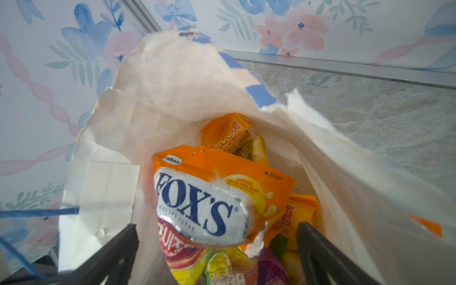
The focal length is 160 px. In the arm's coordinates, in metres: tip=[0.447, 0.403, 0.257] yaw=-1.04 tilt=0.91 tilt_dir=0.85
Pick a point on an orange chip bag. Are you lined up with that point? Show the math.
Orange chip bag: pixel (214, 189)
Where the gripper would land if lowered vertically: (215, 233)
Error right in the picture ≈ -0.001 m
Error up in the picture ≈ 0.025 m
Picture right, in the arm's axes = (cos(yaw), sin(yaw)) = (cos(-1.04), sin(-1.04)) = (0.506, -0.862)
Picture up, in the arm's axes = (-sin(yaw), cos(yaw)) = (0.862, 0.506)
Move = error right * picture right + error up * picture up = -0.001 * (0.506, -0.862) + 0.025 * (0.862, 0.506) = (0.021, 0.014) m
Target = tip + move = (0.447, 0.403) + (0.021, 0.014) = (0.468, 0.417) m
Length of the move = sqrt(0.021^2 + 0.014^2) = 0.025 m
Lined up (within 0.02 m)? 0.025 >= 0.02, so no
